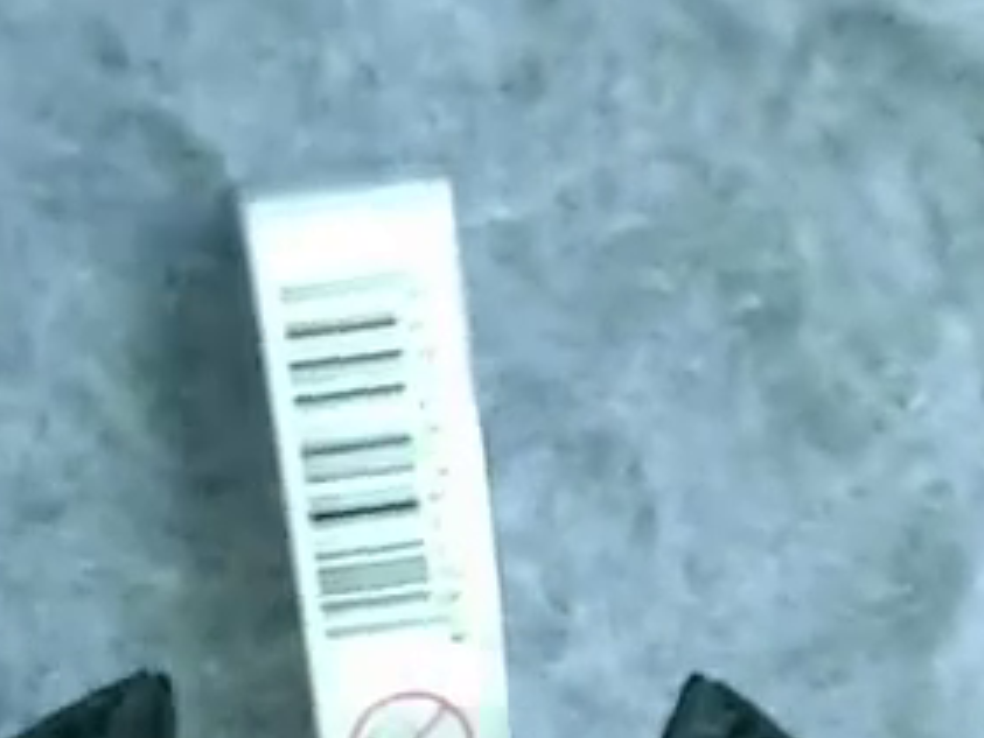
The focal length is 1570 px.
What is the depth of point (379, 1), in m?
0.13
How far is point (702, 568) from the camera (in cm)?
14.1
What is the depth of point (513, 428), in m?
0.14
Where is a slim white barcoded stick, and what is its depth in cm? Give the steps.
Position in the image: (351, 267)
Opposite edges: (295, 564), (490, 540)
Apparent size = √((490 − 295)² + (564 − 540)²) = 196 px
Real size ≈ 1.6 cm
Depth = focal length × real size ÷ apparent size = 1570 × 1.6 ÷ 196 = 12.8 cm
